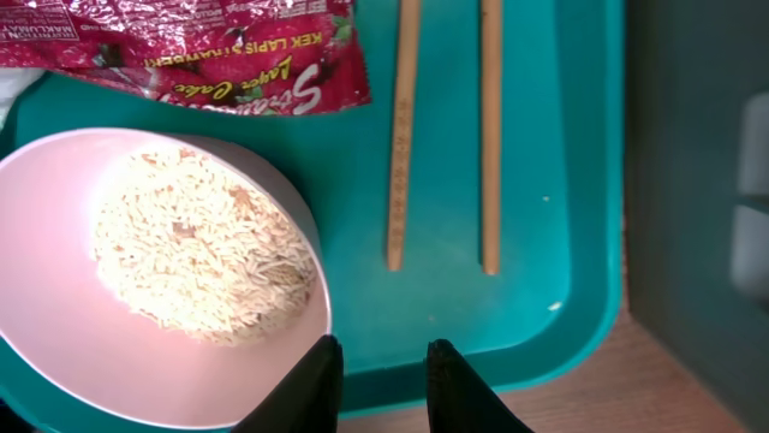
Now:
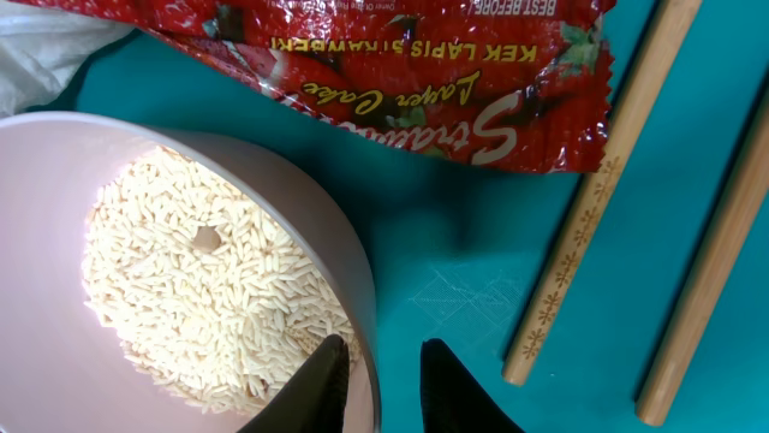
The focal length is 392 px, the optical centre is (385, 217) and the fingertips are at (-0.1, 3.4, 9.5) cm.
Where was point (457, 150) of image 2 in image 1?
[283, 108]
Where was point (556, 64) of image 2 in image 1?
[333, 41]
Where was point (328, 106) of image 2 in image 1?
[194, 97]
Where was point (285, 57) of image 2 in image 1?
[157, 70]
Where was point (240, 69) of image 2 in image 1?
[126, 84]
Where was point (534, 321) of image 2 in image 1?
[392, 221]
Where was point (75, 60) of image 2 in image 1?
[4, 103]
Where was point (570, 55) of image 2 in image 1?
[339, 34]
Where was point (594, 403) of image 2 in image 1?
[454, 272]
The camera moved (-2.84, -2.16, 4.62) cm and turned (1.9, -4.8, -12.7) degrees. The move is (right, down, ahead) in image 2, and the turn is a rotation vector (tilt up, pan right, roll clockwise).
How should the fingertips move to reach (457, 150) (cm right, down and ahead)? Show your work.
Same point in image 1: (283, 108)
Lens distortion: small
With the camera's turn undone = (283, 108) rotated by (-1.9, 4.8, 12.7) degrees = (342, 108)
Shift in x = 342 - 457 = -115 px
Pixels from centre = 342 - 385 = -43 px
Depth = (focal length * move right - pixels from centre * move ahead) / shift = (392 * (-2.84) - (-43) * 4.62) / (-115) = (-1113.28 - (-198.66)) / (-115) = -914.62 / (-115) = 8.0 cm
Right of the camera = (x - centre x) * depth / focal length = (457 - 385) * 8.0 / 392 = 1.5 cm
Down from the camera = (y - centre y) * depth / focal length = (150 - 217) * 8.0 / 392 = -1.4 cm
Offset = (right, down, depth) - fingertips = (1.5, -1.4, 8.0) - (-0.1, 3.4, 9.5) = (1.6, -4.8, -1.5) cm
Between the fingers? no
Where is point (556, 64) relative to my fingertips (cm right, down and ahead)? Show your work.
Same point in image 1: (333, 41)
Lens distortion: small
With the camera's turn undone = (333, 41) rotated by (-1.9, 4.8, 12.7) degrees = (404, 54)
Shift in x = 404 - 556 = -152 px
Pixels from centre = 404 - 385 = 19 px
Depth = (focal length * move right - pixels from centre * move ahead) / shift = (392 * (-2.84) - 19 * 4.62) / (-152) = (-1113.28 - 87.78) / (-152) = -1201.06 / (-152) = 7.9 cm
Right of the camera = (x - centre x) * depth / focal length = (556 - 385) * 7.9 / 392 = 3.4 cm
Down from the camera = (y - centre y) * depth / focal length = (64 - 217) * 7.9 / 392 = -3.1 cm
Offset = (right, down, depth) - fingertips = (3.4, -3.1, 7.9) - (-0.1, 3.4, 9.5) = (3.5, -6.5, -1.6) cm
Between the fingers? no
